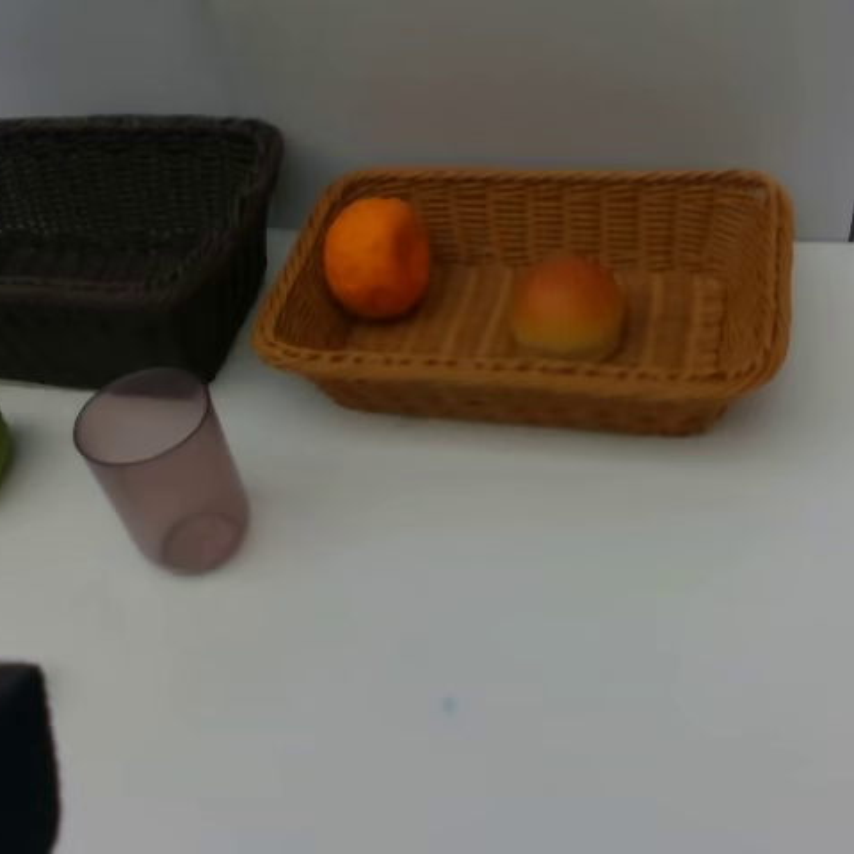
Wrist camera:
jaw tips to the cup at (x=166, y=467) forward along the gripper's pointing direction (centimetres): 37.3
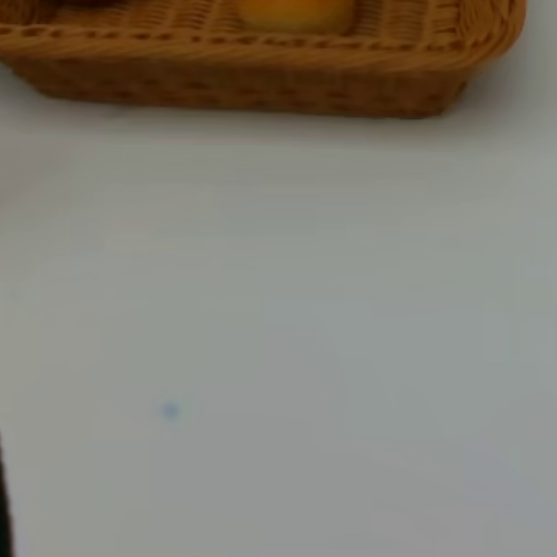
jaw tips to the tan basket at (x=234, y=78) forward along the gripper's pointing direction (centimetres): 39.9
